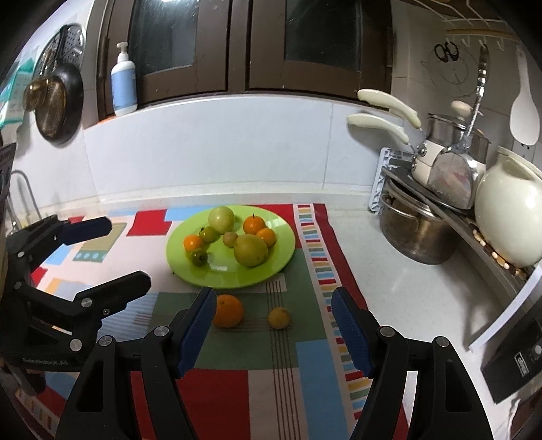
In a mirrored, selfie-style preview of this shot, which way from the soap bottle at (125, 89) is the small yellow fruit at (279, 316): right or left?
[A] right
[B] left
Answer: B
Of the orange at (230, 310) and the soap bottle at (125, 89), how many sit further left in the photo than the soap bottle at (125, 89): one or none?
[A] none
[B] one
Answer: A
